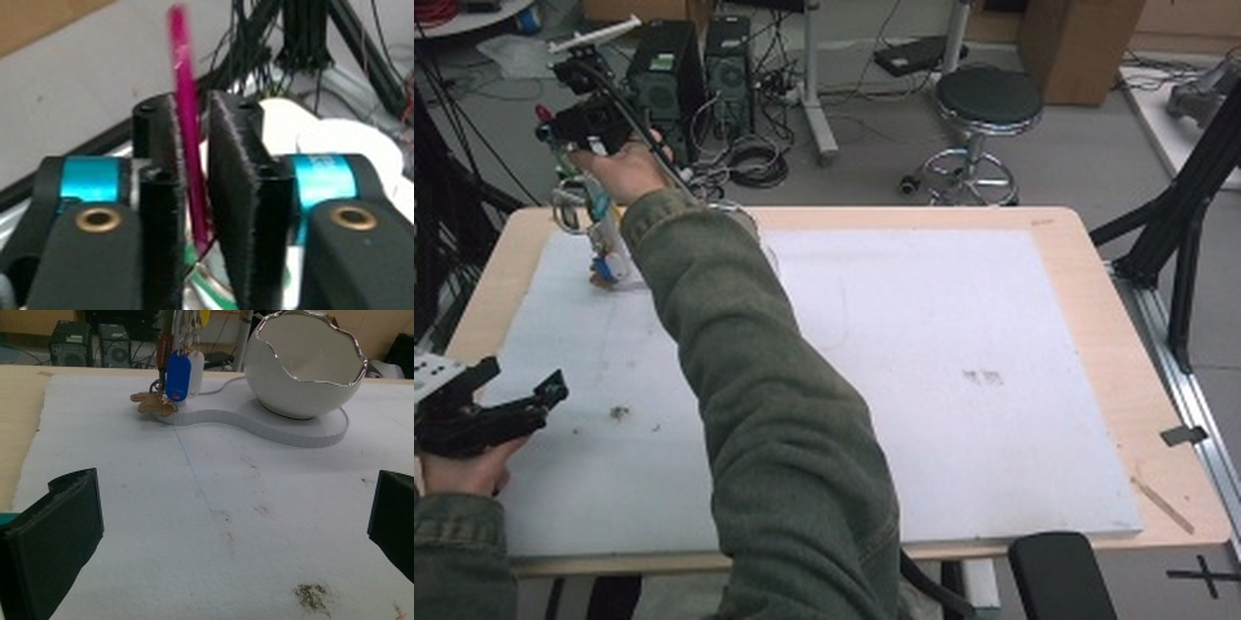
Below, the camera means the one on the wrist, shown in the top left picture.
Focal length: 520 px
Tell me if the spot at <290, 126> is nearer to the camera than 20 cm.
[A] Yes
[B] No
B
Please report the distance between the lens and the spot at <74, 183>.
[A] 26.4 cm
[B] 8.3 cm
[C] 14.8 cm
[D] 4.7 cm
B
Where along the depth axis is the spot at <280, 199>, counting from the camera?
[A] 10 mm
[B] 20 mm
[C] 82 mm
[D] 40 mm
C
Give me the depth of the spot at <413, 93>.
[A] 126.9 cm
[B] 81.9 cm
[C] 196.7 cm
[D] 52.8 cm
A
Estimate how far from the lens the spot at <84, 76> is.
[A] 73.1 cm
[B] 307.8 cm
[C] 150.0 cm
C
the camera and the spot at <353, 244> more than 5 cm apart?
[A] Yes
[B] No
A
